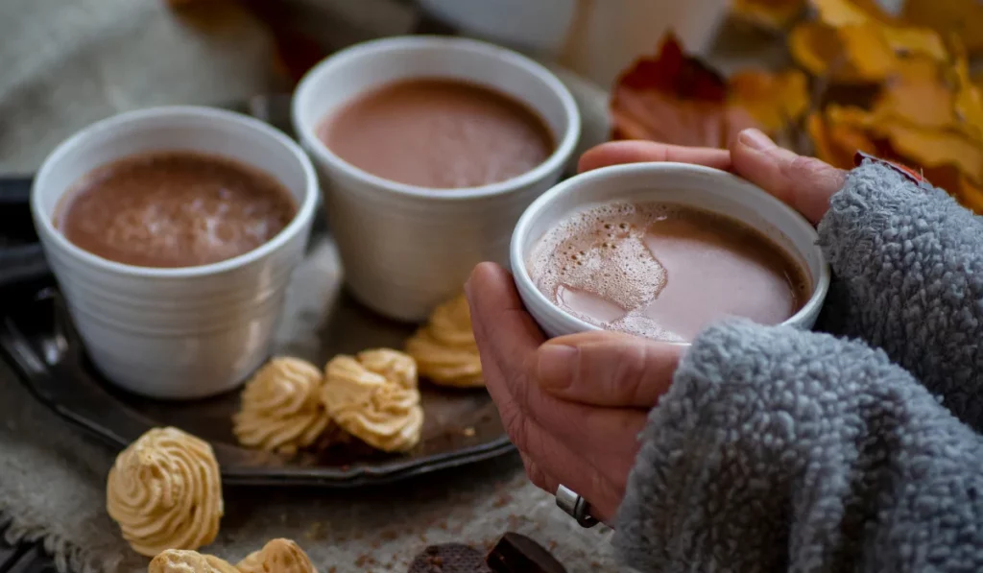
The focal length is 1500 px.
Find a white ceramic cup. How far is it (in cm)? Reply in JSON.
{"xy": [677, 193], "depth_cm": 43.4}
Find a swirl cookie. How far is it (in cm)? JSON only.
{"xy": [165, 492], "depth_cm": 44.0}
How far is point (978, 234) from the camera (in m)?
0.397
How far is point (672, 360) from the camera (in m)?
0.370
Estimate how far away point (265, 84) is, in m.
0.652
